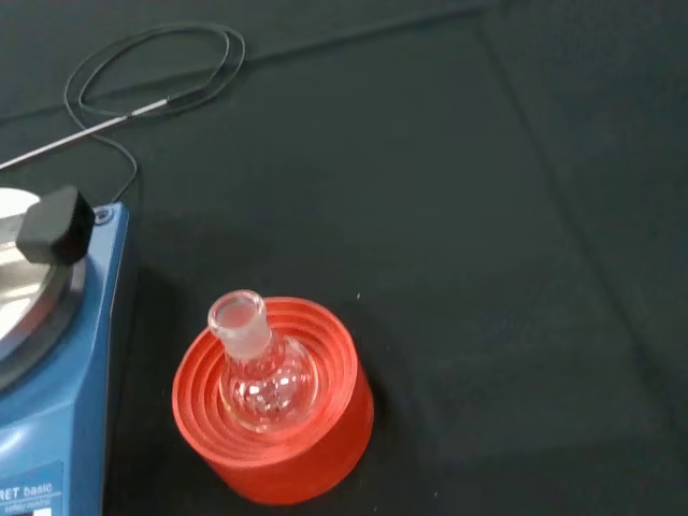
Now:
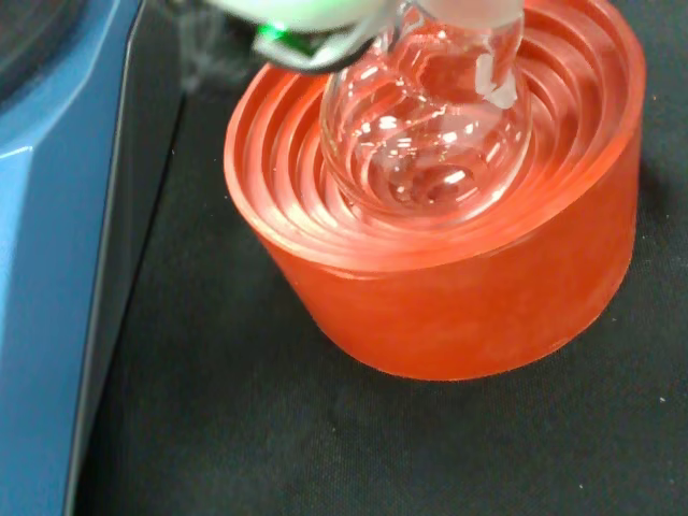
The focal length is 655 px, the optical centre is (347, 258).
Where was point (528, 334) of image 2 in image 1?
[318, 481]
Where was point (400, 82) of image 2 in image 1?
[257, 368]
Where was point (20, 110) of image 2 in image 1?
[56, 370]
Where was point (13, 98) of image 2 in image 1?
[49, 360]
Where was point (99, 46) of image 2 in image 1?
[96, 327]
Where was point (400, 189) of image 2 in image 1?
[259, 411]
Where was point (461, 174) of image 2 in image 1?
[287, 404]
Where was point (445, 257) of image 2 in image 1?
[274, 459]
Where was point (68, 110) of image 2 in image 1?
[86, 373]
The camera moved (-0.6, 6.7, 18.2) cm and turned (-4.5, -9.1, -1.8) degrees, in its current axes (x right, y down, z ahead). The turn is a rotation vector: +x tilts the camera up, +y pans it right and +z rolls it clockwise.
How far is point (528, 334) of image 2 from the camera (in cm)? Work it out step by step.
In image 1: (318, 481)
Lens distortion: small
Without the rotation = (318, 481) rotated by (4.5, 9.1, 1.8) degrees = (416, 426)
Shift in x = 416 - 528 = -112 px
Pixels from centre = 416 - 347 = 69 px
Depth = (focal length × move right - pixels from centre × move ahead) / shift = (655 × (-0.6) - 69 × 18.2) / (-112) = (-393 - 1255.8) / (-112) = -1648.8 / (-112) = 14.7 cm
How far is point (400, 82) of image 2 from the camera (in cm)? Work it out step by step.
In image 1: (257, 368)
Lens distortion: small
Without the rotation = (257, 368) rotated by (4.5, 9.1, 1.8) degrees = (359, 314)
Shift in y = 314 - 82 = 232 px
Pixels from centre = 314 - 258 = 56 px
Depth = (focal length × move down - pixels from centre × move ahead) / shift = (655 × 6.7 - 56 × 18.2) / 232 = (4388.5 - 1019.2) / 232 = 3369.3 / 232 = 14.5 cm
